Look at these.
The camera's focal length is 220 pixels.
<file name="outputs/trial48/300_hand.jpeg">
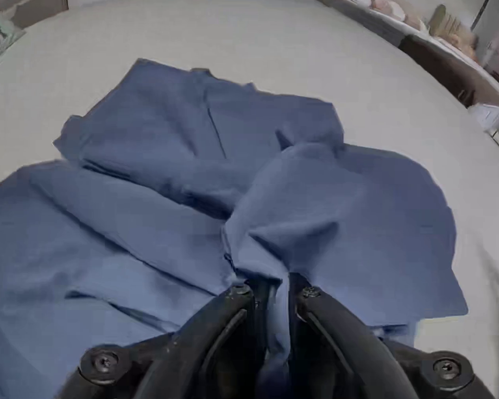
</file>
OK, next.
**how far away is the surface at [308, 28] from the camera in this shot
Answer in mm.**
about 422 millimeters

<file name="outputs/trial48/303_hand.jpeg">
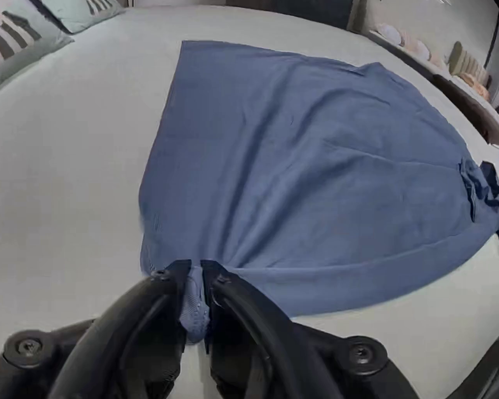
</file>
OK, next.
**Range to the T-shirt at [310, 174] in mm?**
about 208 millimeters

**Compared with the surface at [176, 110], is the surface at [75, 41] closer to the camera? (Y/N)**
N

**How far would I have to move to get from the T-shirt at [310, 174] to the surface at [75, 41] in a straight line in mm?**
about 679 millimeters

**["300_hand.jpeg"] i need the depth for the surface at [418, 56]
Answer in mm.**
about 1054 millimeters

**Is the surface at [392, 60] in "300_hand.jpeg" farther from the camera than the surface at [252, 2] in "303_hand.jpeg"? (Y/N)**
N

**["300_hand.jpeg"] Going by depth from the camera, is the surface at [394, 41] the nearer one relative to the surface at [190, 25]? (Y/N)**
N

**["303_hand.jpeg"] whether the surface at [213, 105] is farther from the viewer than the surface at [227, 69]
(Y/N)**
N

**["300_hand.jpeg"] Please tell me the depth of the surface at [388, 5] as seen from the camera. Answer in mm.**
about 1568 millimeters

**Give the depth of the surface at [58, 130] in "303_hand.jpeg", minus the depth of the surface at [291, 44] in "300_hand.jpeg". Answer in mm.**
-154 millimeters

